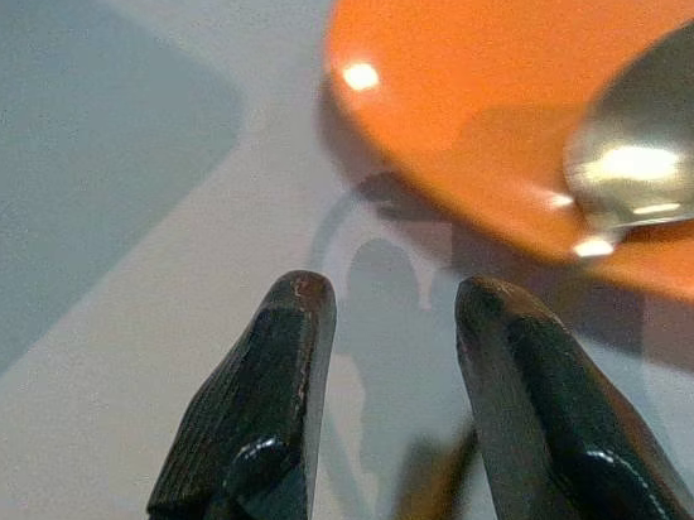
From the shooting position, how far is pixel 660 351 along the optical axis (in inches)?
4.37

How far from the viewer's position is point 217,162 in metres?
0.19

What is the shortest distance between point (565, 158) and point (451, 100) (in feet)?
0.13

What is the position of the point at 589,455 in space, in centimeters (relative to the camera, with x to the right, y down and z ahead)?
(2.8, 2.3, 5.8)

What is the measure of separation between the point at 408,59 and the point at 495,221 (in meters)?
0.07

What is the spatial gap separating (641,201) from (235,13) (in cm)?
19.6

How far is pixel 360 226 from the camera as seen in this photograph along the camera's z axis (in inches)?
6.15

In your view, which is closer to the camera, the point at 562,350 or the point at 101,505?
the point at 562,350

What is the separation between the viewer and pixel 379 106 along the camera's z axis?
156 mm

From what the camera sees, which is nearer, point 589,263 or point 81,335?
point 589,263

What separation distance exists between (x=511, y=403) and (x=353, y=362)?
0.226 feet

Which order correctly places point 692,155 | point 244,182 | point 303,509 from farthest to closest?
point 244,182 → point 692,155 → point 303,509

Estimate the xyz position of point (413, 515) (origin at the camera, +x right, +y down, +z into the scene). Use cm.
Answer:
(1.5, 5.9, 11.6)

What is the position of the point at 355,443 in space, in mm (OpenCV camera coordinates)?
(2, 46, 127)

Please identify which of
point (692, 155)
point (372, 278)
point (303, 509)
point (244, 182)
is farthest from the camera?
point (244, 182)

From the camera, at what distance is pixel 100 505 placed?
0.485ft

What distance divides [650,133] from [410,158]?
61mm

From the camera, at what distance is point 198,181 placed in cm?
19.2

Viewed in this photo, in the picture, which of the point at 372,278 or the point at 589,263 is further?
the point at 372,278

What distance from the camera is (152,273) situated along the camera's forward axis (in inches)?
7.10

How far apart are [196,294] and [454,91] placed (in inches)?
4.16

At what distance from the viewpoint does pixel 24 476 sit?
0.16m

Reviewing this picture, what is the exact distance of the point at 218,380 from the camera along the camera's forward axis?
2.75 inches
